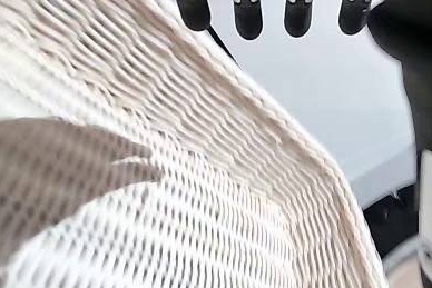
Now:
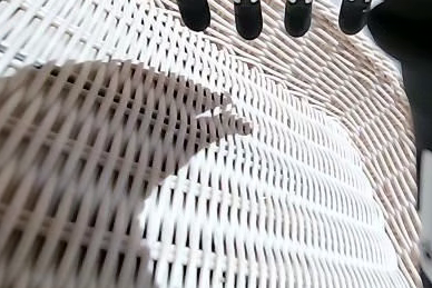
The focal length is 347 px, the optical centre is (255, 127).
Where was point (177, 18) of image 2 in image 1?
[124, 106]
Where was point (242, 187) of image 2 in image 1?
out of view
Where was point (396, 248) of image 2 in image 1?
out of view
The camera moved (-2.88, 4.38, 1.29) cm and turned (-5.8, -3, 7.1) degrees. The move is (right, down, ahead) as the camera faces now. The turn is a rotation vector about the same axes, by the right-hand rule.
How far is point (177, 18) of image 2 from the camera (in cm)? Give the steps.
Same point in image 1: (124, 106)
Lens distortion: small
Corrected for the turn = (124, 106) rotated by (5.8, 3, -7.1) degrees = (140, 86)
Disparity in y = 86 - 18 = 68 px
Pixels from centre = 86 - 127 = -41 px
Depth = (focal length × move down - pixels from centre × move ahead) / disparity = (347 × 4.38 - (-41) × 1.29) / 68 = (1519.86 - (-52.89)) / 68 = 1572.75 / 68 = 23.1 cm
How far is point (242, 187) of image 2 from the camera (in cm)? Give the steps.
Same point in image 1: out of view, so can't triangulate
Depth ≈ 17.9 cm
